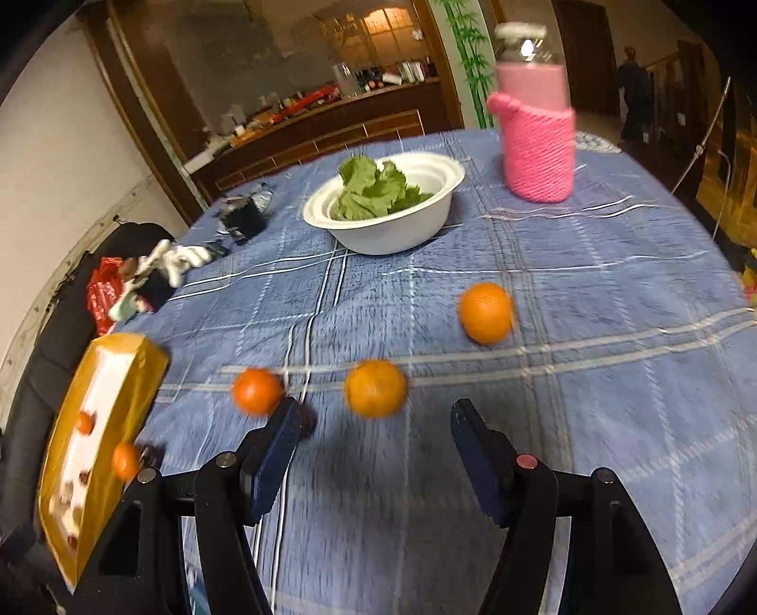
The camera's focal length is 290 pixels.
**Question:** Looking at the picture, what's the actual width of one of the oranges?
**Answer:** 0.035 m.

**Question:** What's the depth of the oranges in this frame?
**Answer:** 0.146 m.

